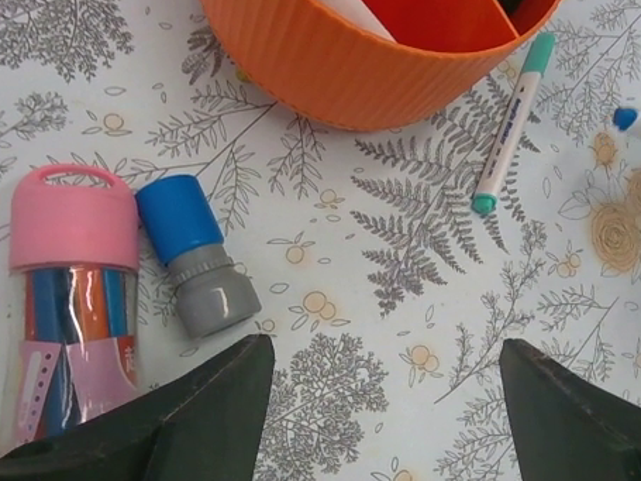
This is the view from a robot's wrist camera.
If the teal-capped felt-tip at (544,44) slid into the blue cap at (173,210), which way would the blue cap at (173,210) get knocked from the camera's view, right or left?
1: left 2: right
1: left
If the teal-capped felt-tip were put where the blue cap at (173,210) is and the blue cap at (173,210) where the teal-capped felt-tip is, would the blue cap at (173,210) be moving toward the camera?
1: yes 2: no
2: no
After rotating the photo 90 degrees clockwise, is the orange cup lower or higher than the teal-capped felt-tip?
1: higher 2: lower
1: higher
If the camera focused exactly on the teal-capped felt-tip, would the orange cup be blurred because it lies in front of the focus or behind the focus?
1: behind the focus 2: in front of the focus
2: in front of the focus
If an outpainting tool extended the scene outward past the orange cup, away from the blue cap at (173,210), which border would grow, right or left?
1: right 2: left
1: right
